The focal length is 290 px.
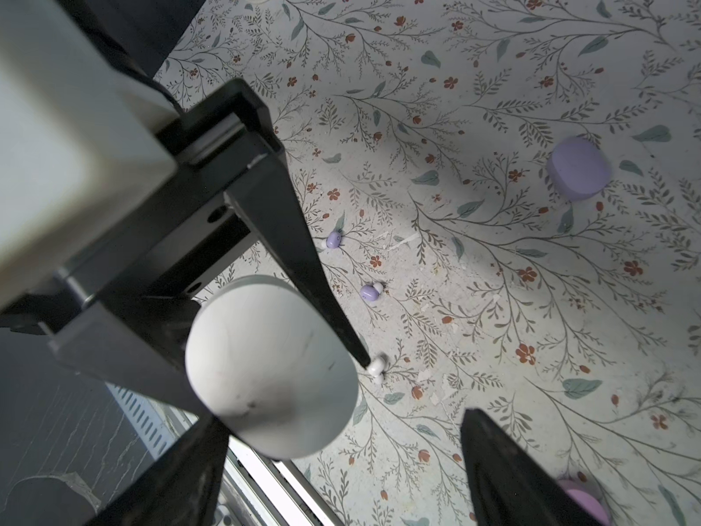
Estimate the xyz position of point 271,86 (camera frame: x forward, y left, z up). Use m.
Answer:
(0.463, 0.125, 0.261)

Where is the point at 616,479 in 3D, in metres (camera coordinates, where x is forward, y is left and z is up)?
(0.263, -0.233, -0.176)

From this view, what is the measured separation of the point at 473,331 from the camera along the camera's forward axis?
31.6 cm

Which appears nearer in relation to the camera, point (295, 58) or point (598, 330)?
point (598, 330)

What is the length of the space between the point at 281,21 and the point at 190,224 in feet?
1.764

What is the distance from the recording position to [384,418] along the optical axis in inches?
12.80

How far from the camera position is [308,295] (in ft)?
0.346

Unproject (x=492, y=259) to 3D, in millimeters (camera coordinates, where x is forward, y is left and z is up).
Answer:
(324, -155, 4)

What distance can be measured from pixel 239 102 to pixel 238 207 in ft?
0.114

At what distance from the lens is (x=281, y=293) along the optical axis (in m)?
0.087

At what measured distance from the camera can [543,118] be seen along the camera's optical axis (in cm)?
33.6

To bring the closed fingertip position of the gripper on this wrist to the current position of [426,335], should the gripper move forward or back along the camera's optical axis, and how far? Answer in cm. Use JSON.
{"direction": "forward", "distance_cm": 23.3}

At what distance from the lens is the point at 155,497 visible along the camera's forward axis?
6.2 cm

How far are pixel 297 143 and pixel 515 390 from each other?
1.289 ft

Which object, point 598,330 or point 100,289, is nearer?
point 100,289

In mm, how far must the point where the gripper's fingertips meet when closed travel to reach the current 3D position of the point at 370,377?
253

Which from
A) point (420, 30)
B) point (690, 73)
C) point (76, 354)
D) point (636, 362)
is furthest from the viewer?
point (420, 30)

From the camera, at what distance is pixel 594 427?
27.3 centimetres

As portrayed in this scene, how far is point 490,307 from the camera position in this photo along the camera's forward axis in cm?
31.6

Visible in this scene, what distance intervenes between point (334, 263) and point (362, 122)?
7.31 inches

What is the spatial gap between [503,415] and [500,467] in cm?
26.6

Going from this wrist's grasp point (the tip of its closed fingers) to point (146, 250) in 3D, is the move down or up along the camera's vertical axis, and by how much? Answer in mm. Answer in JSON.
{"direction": "up", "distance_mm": 53}

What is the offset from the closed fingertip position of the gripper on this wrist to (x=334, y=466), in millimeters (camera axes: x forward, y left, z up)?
(235, 18, -161)

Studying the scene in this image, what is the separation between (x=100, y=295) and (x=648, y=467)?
402mm

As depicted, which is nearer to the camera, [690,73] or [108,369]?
[108,369]

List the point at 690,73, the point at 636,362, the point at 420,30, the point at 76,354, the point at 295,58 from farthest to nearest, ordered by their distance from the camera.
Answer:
the point at 295,58 → the point at 420,30 → the point at 690,73 → the point at 636,362 → the point at 76,354

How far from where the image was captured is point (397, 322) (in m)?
0.340
